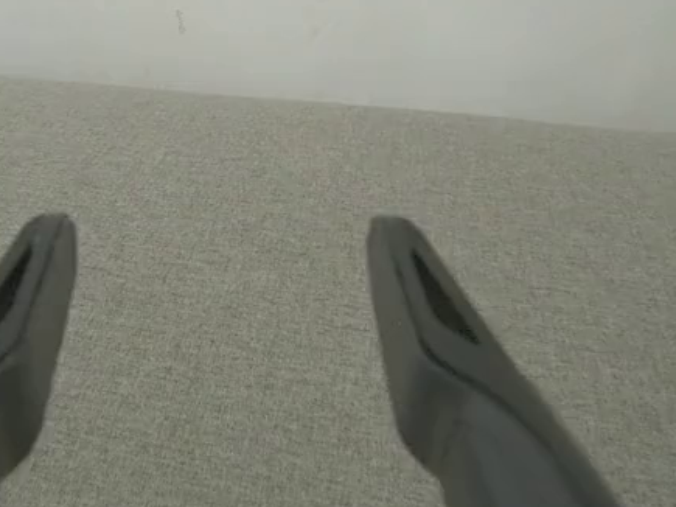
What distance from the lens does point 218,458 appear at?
257 mm

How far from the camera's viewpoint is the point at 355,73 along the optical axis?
59.4 centimetres

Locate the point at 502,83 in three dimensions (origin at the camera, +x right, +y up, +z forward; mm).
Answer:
(122, 128, 585)

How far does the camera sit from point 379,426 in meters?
0.27

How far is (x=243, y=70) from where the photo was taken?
1.975ft

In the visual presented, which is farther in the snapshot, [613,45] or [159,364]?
[613,45]

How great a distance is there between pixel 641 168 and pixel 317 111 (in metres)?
0.18

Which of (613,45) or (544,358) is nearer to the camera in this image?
(544,358)

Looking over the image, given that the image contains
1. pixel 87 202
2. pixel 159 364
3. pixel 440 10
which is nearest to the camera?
pixel 159 364

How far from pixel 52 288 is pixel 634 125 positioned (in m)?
0.57

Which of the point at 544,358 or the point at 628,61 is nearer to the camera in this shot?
the point at 544,358

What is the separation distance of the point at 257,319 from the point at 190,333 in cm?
2.6

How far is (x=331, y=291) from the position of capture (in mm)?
320

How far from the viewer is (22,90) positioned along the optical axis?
1.516 feet

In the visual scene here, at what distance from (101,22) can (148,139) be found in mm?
231

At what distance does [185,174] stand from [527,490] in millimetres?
328

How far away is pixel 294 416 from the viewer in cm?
27.2

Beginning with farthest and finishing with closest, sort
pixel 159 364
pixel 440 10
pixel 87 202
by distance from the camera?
pixel 440 10
pixel 87 202
pixel 159 364

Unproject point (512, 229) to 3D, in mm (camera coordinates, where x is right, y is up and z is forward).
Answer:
(78, 12, 367)

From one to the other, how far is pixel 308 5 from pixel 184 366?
1.179ft

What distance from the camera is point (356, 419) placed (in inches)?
10.81

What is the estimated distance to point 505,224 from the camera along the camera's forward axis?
36.9 cm

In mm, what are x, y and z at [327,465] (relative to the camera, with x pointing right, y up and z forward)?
(-5, -67, 260)
